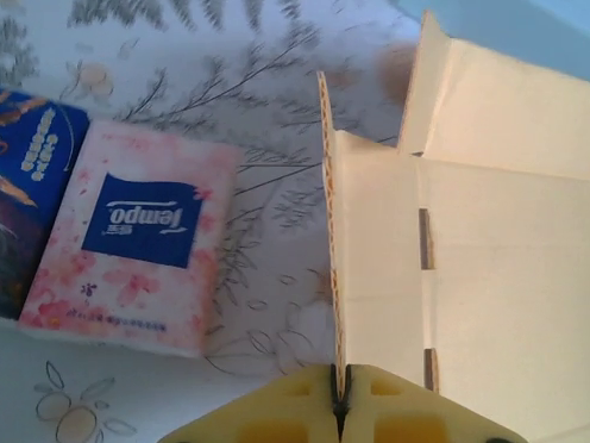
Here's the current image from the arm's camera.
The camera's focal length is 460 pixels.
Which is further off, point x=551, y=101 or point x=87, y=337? point x=551, y=101
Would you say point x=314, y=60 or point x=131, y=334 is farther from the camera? point x=314, y=60
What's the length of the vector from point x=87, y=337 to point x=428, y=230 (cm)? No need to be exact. 12 centimetres
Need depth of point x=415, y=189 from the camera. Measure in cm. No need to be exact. 17 centimetres
